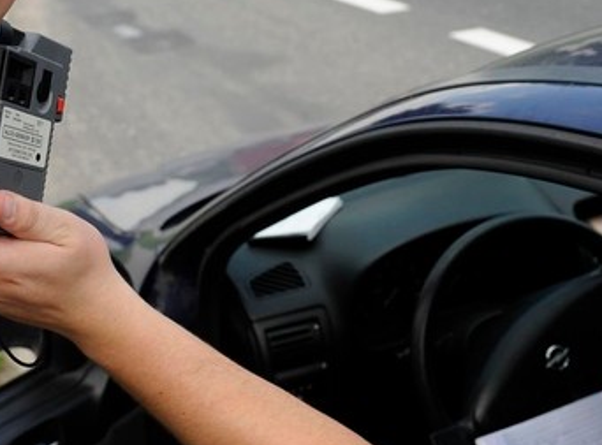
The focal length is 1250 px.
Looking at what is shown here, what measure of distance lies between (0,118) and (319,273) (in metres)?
1.06

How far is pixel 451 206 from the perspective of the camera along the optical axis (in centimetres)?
259

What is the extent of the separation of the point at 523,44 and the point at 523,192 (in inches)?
183

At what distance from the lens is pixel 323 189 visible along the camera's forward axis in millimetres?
1987

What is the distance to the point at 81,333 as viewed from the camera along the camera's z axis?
58.0 inches

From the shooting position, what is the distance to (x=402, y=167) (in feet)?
6.09

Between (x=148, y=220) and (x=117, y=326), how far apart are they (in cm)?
103

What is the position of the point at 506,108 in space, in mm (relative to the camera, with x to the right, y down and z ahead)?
(281, -157, 1711)

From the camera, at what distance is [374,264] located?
8.01ft

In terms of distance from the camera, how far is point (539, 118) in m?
1.64

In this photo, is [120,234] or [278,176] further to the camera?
[120,234]

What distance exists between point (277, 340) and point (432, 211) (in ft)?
1.52

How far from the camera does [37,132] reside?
1.49 meters

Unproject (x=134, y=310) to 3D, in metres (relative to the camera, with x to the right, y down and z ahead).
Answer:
(-0.20, 0.10, 1.49)

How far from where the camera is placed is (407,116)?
1.86m

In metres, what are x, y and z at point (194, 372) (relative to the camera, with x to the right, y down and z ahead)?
(-0.13, 0.18, 1.52)

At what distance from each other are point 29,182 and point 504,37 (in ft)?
20.7

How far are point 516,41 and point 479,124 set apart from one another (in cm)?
580

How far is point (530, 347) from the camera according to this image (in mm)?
2195
